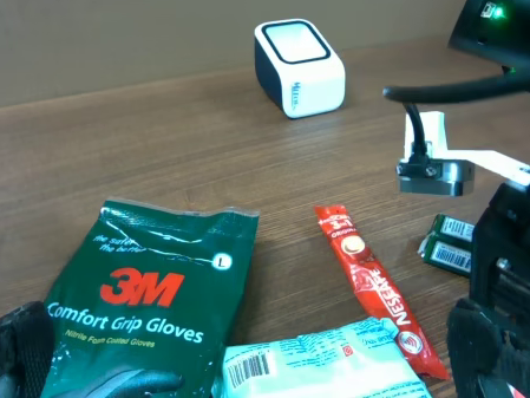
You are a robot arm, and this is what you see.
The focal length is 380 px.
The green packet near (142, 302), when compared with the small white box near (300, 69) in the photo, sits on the left.
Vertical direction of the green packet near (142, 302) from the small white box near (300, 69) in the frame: down
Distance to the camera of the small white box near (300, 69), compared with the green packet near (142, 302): farther.
